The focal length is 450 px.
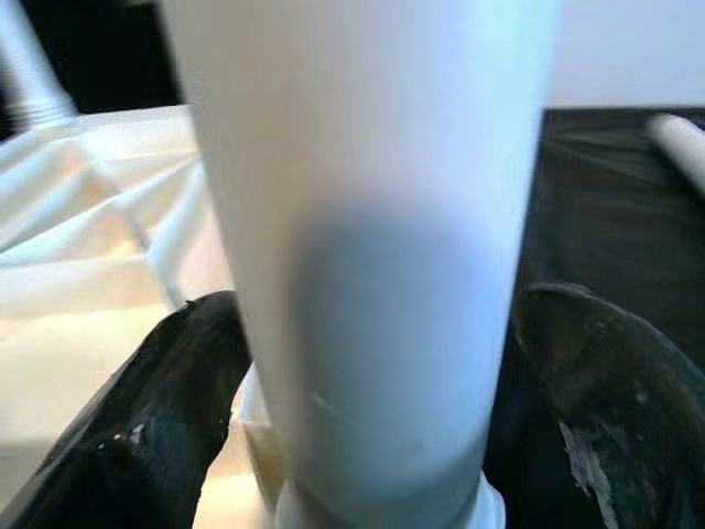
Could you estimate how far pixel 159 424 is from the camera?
61 mm

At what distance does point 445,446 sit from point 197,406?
39mm

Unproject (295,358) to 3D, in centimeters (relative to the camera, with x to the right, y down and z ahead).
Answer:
(-0.8, 1.4, 6.2)

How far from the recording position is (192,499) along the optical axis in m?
0.068

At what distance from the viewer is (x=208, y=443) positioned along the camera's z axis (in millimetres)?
71

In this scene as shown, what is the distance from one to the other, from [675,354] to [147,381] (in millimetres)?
76

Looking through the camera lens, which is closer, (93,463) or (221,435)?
(93,463)

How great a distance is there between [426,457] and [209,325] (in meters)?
0.041

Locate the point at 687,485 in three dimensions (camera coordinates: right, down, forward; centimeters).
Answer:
(4.4, 3.0, 5.8)

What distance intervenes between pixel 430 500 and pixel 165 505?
0.040m

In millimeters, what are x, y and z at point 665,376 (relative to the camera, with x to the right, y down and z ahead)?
(42, 16, 60)

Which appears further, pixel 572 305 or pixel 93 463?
pixel 572 305

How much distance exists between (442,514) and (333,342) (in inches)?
1.74

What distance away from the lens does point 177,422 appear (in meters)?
0.064

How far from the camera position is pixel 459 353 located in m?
0.065

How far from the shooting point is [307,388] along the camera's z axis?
6.4 centimetres

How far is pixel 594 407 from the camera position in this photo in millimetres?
67

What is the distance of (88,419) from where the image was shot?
0.194ft

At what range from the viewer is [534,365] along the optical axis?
2.99 inches
